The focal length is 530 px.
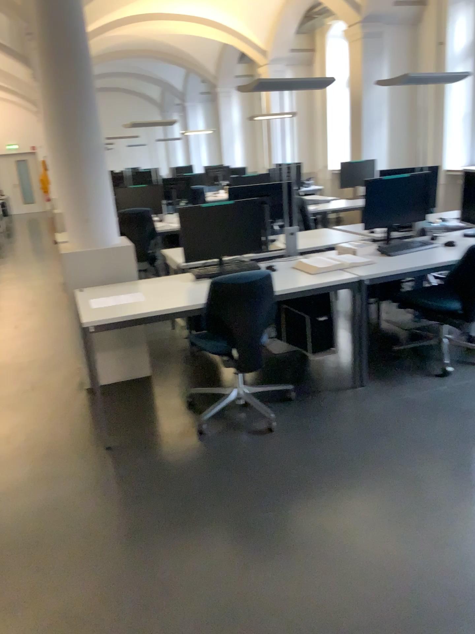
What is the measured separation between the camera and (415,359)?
371cm

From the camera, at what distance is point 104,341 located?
372 centimetres

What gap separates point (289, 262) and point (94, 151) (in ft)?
4.85

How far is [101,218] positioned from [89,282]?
0.45 metres

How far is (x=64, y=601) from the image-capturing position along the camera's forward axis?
1.89 metres

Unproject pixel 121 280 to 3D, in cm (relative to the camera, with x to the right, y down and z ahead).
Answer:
(-77, -20, 355)

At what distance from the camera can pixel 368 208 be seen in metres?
3.91

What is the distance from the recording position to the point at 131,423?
3131 mm

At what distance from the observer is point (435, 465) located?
2.49 meters

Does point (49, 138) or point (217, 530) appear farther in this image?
point (49, 138)

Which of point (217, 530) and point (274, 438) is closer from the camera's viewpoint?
point (217, 530)

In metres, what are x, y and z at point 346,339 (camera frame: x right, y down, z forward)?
(0.70, 0.19, 3.37)

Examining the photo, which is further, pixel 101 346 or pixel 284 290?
pixel 101 346

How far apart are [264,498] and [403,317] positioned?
222cm

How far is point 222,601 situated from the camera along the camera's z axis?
6.01 feet

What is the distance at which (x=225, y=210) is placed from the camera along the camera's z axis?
346 centimetres

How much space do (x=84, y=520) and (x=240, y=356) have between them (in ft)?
3.76

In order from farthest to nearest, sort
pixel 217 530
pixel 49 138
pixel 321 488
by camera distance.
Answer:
pixel 49 138, pixel 321 488, pixel 217 530

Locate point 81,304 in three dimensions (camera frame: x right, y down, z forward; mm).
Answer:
(-869, -30, 2973)

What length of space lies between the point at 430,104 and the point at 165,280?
2.48 metres

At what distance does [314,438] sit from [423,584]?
1.04 metres

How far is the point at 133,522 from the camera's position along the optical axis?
2.27 metres

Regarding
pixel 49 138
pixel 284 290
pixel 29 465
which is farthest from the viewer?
pixel 49 138
